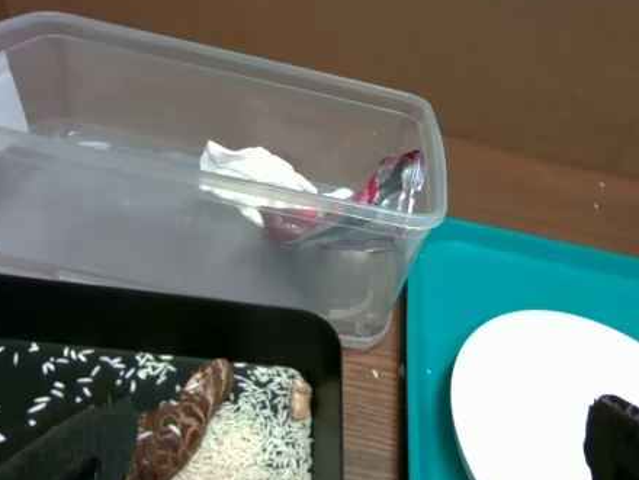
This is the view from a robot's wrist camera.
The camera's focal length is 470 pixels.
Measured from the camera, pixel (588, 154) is 0.584 m away.
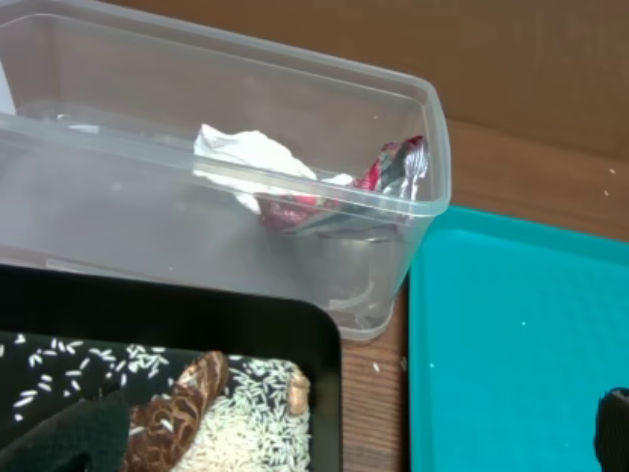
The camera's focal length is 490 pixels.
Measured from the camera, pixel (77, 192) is 0.272 m away.
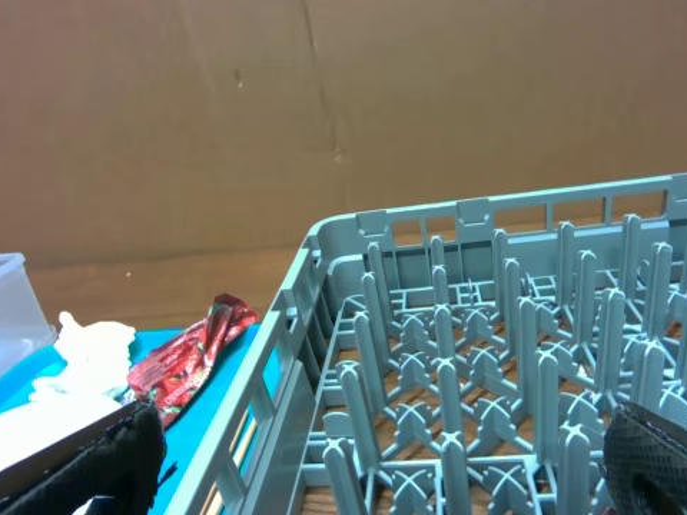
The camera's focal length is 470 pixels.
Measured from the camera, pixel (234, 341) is 0.456 m away.
